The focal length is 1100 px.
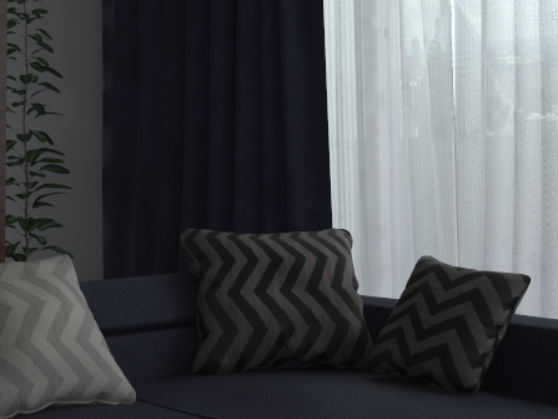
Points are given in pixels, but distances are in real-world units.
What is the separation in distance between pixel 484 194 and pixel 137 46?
7.25ft

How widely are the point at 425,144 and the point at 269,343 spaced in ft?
4.05

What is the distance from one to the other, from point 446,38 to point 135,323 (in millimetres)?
1655

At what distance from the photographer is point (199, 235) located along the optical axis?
365 centimetres

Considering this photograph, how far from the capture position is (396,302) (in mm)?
3679

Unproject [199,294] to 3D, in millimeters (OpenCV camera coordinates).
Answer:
(-257, 268, 3569)

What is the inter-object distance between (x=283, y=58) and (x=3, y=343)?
2224 mm

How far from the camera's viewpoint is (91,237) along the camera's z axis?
5718 millimetres

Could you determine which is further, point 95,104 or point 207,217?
point 95,104

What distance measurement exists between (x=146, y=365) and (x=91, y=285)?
294 mm

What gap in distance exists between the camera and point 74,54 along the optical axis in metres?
5.60

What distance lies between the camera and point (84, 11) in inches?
222

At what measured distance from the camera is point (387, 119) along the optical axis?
14.5 feet

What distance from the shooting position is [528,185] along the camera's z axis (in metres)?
4.01

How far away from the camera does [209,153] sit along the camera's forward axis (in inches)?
204

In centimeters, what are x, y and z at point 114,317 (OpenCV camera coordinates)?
(-50, 32, 339)

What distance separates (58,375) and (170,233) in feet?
8.10

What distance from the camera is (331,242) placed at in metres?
3.71

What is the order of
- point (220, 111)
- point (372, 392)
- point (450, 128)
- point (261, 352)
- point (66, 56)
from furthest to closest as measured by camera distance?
point (66, 56)
point (220, 111)
point (450, 128)
point (261, 352)
point (372, 392)

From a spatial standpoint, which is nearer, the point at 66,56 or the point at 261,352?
the point at 261,352

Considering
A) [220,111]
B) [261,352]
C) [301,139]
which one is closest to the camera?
[261,352]

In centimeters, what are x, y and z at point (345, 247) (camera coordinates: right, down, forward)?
(22, 12, 373)

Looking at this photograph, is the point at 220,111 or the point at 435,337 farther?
the point at 220,111
